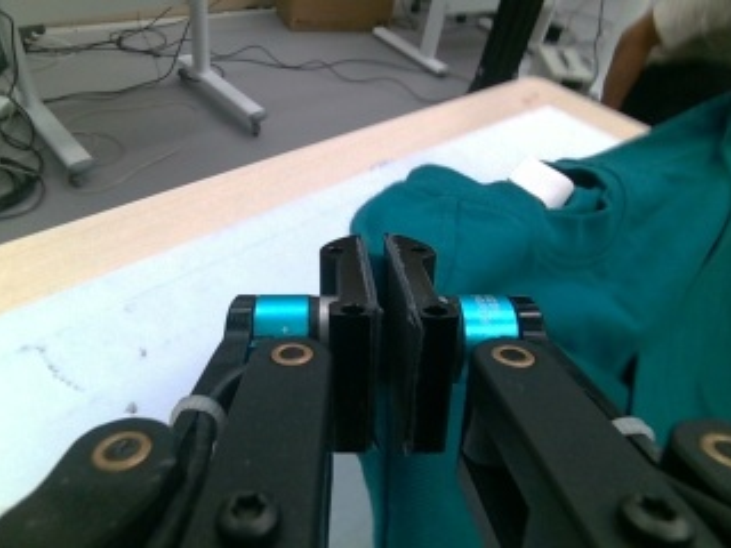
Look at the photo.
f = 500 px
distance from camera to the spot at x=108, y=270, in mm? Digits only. 301
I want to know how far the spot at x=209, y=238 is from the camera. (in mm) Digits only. 320
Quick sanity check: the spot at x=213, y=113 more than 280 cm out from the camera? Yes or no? No.
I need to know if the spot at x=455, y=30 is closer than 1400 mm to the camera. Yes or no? No.
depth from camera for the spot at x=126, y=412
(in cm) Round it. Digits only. 23
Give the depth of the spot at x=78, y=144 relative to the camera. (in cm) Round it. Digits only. 131
